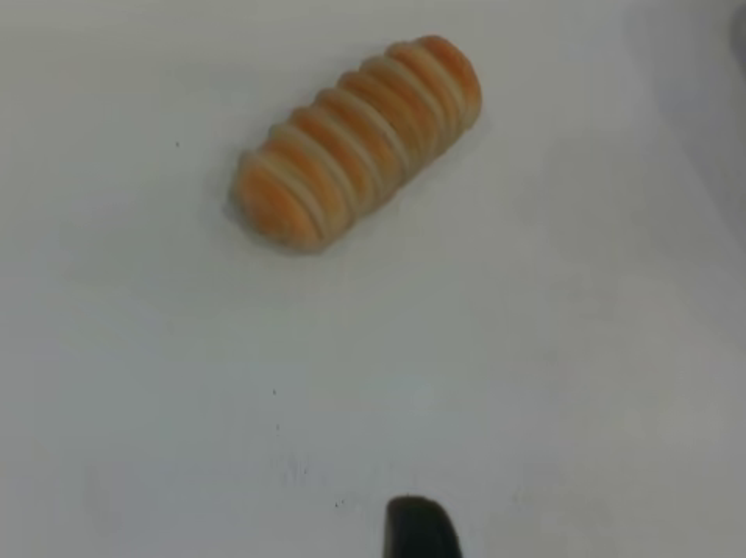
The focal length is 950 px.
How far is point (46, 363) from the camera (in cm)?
44.6
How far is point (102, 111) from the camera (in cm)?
49.4
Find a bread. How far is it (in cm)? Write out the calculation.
Pixel: (361, 144)
Edge pixels: (248, 225), (469, 59)
Apparent size = √((469 - 248)² + (225 - 59)²) = 276 px
Actual size ≈ 14.5 cm
Depth = focal length · actual size / apparent size = 950 · 14.5 / 276 = 49.9 cm
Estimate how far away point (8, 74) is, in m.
0.493
